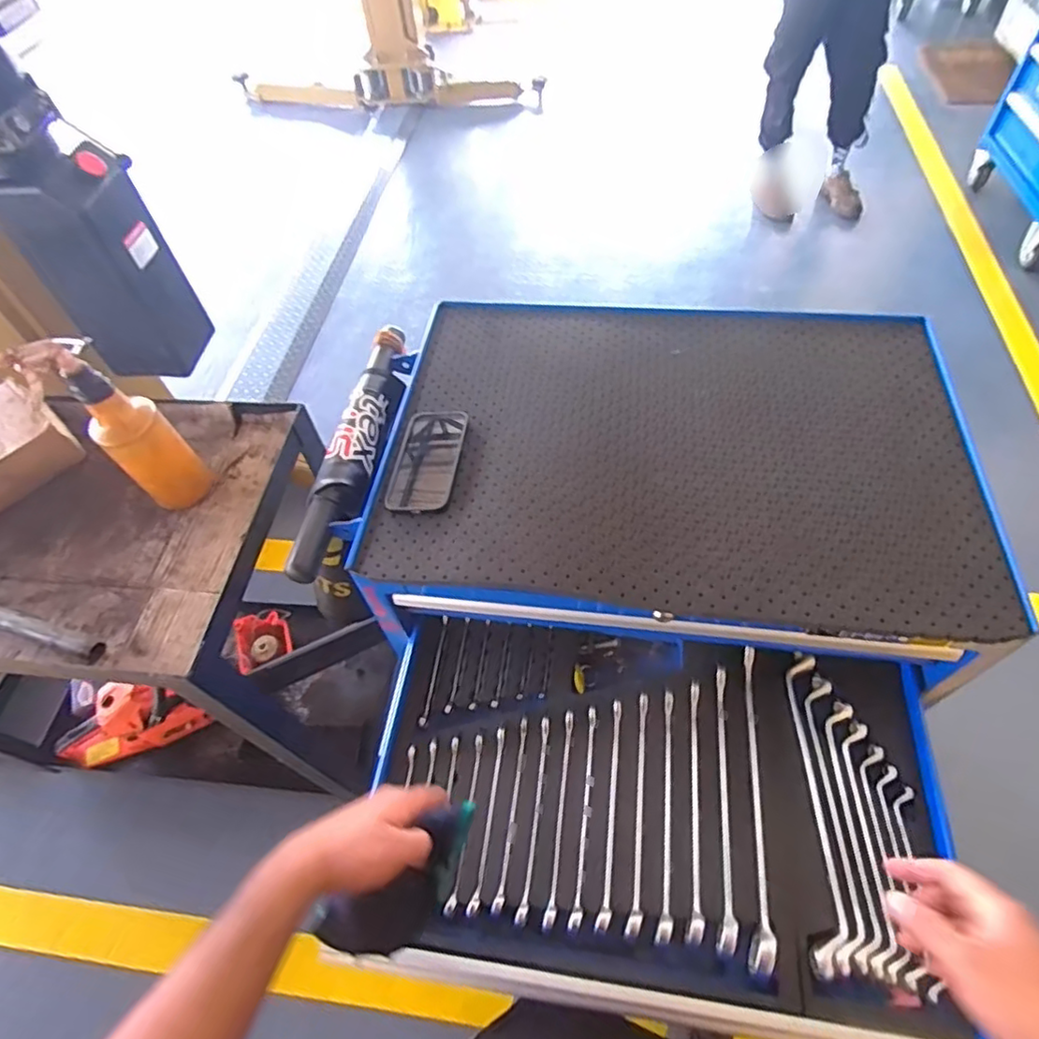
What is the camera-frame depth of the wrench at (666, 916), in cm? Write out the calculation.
Opposite edges: (672, 694), (662, 945)
Real size across the line of sight ≈ 26.3 cm
Size in the image = √((672 - 662)² + (945 - 694)²) = 251 px
Focal length ≈ 620 px
Depth = focal length × real size / size in the image = 620 × 26.3 / 251 = 65.0 cm
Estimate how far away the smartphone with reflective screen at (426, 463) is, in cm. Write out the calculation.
Opposite edges: (439, 411), (414, 514)
Real size across the line of sight ≈ 12.6 cm
Size in the image = √((439 - 414)² + (514 - 411)²) = 106 px
Depth = focal length × real size / size in the image = 620 × 12.6 / 106 = 73.7 cm
